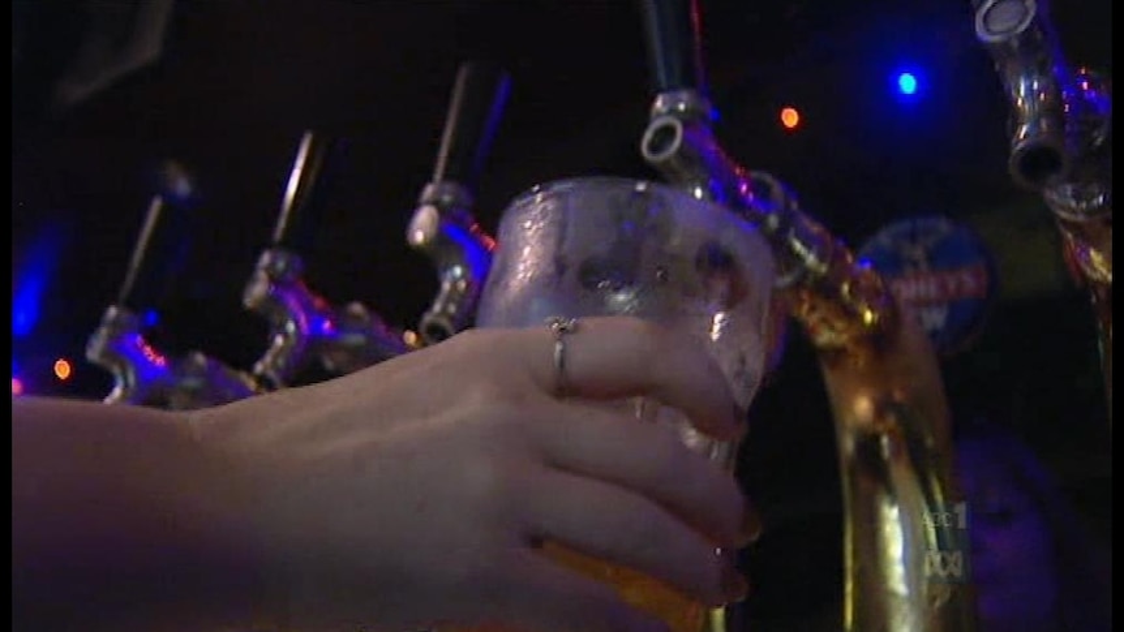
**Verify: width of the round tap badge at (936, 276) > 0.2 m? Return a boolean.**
False

